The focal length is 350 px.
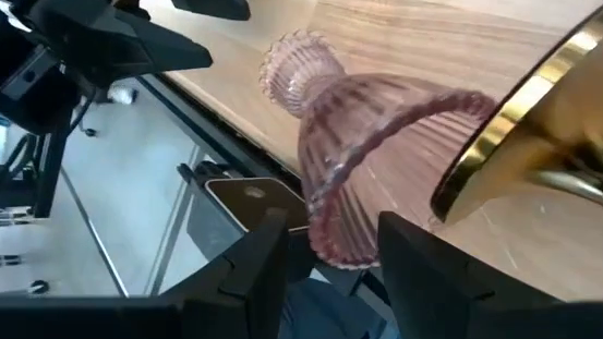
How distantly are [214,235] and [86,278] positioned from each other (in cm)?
313.1

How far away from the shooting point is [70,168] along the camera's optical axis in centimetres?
312.2

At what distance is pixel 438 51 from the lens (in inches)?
5.47

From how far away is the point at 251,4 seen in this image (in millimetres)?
224

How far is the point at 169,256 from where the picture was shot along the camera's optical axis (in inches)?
73.87

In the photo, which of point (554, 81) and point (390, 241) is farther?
point (390, 241)

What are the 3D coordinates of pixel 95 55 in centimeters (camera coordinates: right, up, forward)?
(-11.7, 6.5, 19.8)

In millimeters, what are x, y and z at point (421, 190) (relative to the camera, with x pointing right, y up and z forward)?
(45, -8, 131)

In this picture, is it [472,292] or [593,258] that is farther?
[593,258]

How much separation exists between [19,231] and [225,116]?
5101 mm

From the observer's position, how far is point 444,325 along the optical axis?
6.7cm

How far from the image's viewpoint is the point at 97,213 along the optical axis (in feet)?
8.64

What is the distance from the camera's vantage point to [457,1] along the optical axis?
13.5 centimetres

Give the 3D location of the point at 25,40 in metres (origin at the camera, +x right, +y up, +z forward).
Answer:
(-0.145, 0.068, 0.184)

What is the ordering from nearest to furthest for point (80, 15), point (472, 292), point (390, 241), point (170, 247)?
point (472, 292)
point (390, 241)
point (80, 15)
point (170, 247)

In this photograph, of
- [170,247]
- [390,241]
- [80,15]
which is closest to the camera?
[390,241]

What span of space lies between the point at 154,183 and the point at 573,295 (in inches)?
83.90

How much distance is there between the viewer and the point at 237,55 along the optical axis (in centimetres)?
23.1

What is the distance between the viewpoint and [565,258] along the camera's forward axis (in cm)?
10.8

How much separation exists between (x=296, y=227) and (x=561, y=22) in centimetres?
11.6

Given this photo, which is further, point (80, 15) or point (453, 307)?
point (80, 15)

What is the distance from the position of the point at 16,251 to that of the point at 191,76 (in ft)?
16.29

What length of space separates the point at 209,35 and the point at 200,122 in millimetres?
64
